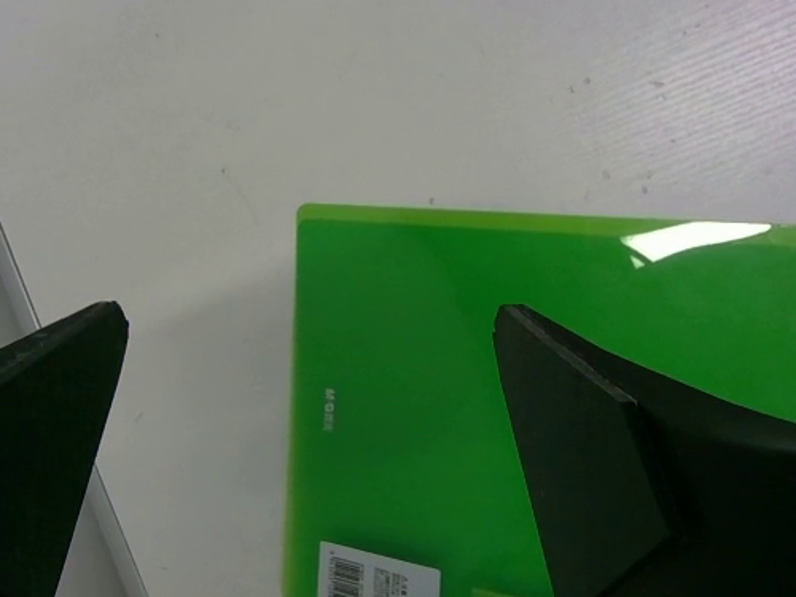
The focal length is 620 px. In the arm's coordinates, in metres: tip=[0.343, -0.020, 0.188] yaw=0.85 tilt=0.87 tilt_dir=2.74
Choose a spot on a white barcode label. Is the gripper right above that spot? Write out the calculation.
White barcode label: pixel (362, 586)
Where the gripper would land: (447, 255)
Error right in the picture ≈ -0.045 m
Error up in the picture ≈ -0.188 m
Picture right, in the arm's axes = (cos(yaw), sin(yaw)) = (cos(0.85), sin(0.85)) = (0.660, 0.751)
Picture up, in the arm's axes = (-sin(yaw), cos(yaw)) = (-0.751, 0.660)
Move = error right × picture right + error up × picture up = -0.045 × (0.660, 0.751) + (-0.188) × (-0.751, 0.660) = (0.111, -0.158) m
Goal = tip + move = (0.343, -0.020) + (0.111, -0.158) = (0.454, -0.178) m
Length of the move = √(0.111² + (-0.158)²) = 0.193 m
Lined up (within 0.02 m)? 0.193 ≥ 0.02, so no
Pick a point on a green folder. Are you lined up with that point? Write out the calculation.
Green folder: pixel (403, 462)
Where the gripper would land: (447, 255)
Error right in the picture ≈ -0.023 m
Error up in the picture ≈ -0.115 m
Picture right, in the arm's axes = (cos(yaw), sin(yaw)) = (cos(0.85), sin(0.85)) = (0.660, 0.751)
Picture up, in the arm's axes = (-sin(yaw), cos(yaw)) = (-0.751, 0.660)
Move = error right × picture right + error up × picture up = -0.023 × (0.660, 0.751) + (-0.115) × (-0.751, 0.660) = (0.071, -0.093) m
Goal = tip + move = (0.343, -0.020) + (0.071, -0.093) = (0.414, -0.113) m
Length of the move = √(0.071² + (-0.093)²) = 0.117 m
Lined up (within 0.02 m)? 0.117 ≥ 0.02, so no
